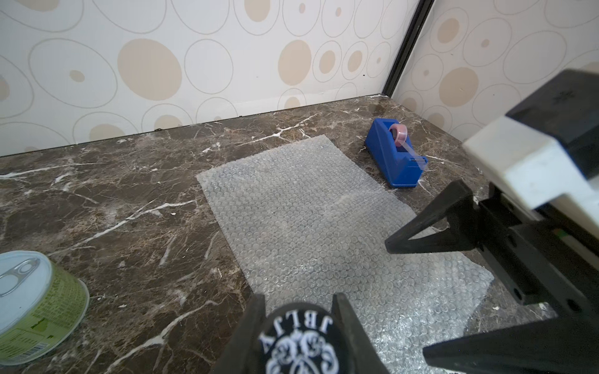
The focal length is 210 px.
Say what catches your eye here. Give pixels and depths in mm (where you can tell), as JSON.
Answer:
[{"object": "green can", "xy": [36, 301]}, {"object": "blue tape dispenser", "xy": [395, 158], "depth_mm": 418}, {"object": "dark patterned cap", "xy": [300, 337], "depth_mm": 64}]

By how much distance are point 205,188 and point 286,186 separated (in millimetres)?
139

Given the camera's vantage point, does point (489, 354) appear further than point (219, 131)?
No

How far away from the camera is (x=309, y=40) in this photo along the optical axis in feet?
1.788

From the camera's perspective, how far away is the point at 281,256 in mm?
297

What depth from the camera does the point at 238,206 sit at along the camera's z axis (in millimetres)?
341

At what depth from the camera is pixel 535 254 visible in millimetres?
120

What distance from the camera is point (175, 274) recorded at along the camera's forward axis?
0.855ft

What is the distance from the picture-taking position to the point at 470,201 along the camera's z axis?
165mm

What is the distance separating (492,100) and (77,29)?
0.931 m

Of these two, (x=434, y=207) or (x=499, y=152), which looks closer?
(x=499, y=152)

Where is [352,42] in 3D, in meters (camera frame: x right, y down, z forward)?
(0.162, -0.398, 0.618)

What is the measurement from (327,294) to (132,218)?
0.291m

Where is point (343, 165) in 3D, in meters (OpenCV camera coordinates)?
(0.101, -0.043, 0.458)

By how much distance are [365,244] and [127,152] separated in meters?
0.447

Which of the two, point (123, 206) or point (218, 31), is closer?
point (123, 206)

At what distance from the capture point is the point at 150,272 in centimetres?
25.8

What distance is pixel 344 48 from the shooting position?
2.025 feet
